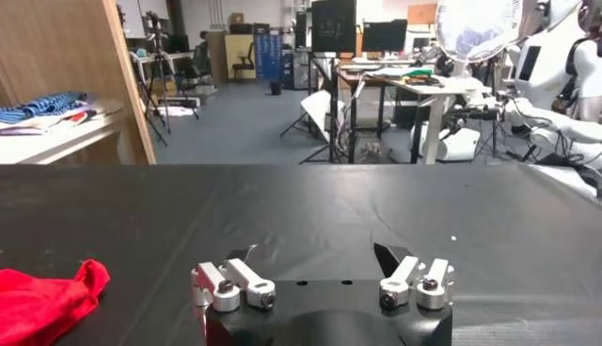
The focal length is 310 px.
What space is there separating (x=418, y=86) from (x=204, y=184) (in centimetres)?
126.2

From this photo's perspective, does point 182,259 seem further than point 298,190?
No

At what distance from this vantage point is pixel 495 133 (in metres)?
2.86

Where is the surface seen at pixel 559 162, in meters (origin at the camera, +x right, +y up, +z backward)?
(1.335, 0.085, -1.598)

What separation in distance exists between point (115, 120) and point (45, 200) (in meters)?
0.70

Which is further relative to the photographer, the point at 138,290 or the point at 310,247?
the point at 310,247

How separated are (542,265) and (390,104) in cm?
396.8

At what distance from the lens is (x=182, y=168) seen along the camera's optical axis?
623 millimetres

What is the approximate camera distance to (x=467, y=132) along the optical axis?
2.67 metres

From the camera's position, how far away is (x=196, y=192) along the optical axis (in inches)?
21.03

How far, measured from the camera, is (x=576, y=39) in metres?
1.38

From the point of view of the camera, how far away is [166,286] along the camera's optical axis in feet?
1.10

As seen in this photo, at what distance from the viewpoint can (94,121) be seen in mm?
1036

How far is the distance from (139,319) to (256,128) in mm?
3598

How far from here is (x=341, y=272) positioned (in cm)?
35.3

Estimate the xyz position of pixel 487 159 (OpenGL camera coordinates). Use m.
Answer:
(1.601, 0.165, -2.668)

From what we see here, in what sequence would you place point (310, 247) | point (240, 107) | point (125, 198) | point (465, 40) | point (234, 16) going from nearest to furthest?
point (310, 247)
point (125, 198)
point (465, 40)
point (240, 107)
point (234, 16)

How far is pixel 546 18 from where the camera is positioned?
146.7 centimetres

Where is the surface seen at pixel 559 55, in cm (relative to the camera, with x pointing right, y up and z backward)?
(118.9, 57.3, -142.5)

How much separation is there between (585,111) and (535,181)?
3.874ft

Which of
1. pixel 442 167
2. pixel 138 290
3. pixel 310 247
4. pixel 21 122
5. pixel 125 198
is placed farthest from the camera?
pixel 21 122

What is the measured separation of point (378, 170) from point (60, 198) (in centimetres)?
56.6

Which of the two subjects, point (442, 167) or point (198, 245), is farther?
point (442, 167)
